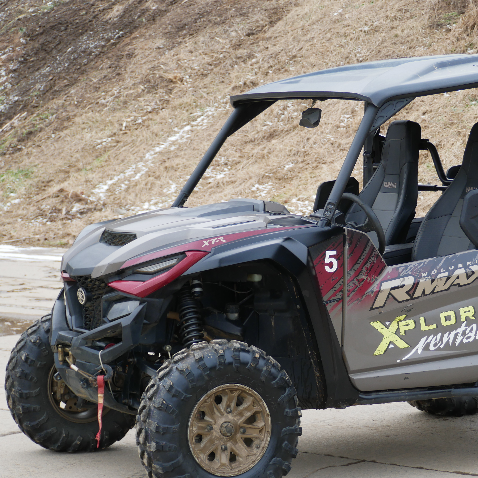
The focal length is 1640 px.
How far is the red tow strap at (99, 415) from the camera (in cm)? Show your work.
Edge pixels: (100, 374), (99, 447)
True span ≈ 32.3 cm
Span in the image = √((100 - 99)² + (447 - 374)²) = 73 px
Depth = focal length × true span / span in the image = 1640 × 32.3 / 73 = 725.6 cm
